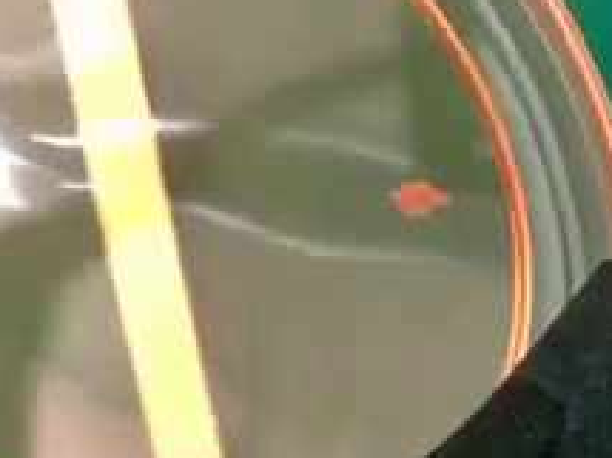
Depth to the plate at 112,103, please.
The depth is 5.6 inches.

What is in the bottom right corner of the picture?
It is a dark black piece with a slanted edge, probably part of the gripper.

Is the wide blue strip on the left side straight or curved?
The wide strip on the left is straight, but it is bright yellow, not blue.

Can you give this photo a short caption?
Close-up of a shiny, round-edged surface

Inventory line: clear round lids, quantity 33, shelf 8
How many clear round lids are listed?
The entry lists 33 clear round lids.

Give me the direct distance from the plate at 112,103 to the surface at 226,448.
2.2 inches

